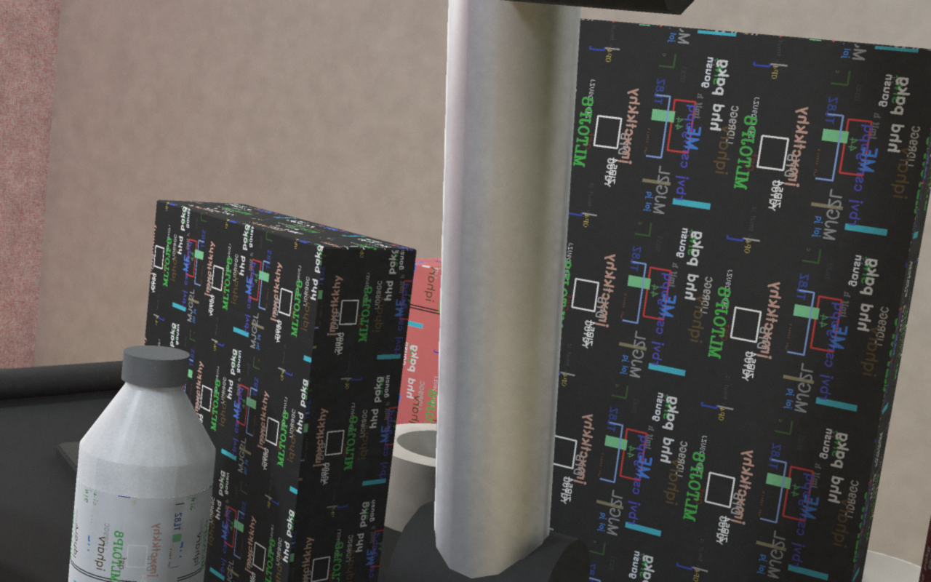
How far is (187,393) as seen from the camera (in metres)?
0.680

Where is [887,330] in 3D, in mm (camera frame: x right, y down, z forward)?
(194, 18, 577)

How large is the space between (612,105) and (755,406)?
6.43 inches

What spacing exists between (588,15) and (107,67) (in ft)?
5.842

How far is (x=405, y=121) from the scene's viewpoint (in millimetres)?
3536

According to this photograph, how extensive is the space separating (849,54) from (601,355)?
187mm

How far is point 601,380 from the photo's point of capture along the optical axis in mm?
639

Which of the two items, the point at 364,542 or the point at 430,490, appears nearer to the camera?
the point at 364,542

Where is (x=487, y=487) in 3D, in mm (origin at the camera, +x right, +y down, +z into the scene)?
(8, 71, 455)

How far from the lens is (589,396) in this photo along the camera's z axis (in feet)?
2.108

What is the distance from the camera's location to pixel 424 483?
813 mm

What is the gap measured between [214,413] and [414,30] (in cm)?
295.0

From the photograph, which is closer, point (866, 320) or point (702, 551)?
point (866, 320)

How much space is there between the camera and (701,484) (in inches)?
24.43

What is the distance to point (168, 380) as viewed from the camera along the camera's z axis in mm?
574

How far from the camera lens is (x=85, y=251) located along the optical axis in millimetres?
4275

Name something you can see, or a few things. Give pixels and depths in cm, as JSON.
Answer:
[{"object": "bottle", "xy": [144, 479], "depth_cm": 56.2}]

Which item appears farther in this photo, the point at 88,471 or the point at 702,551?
the point at 702,551
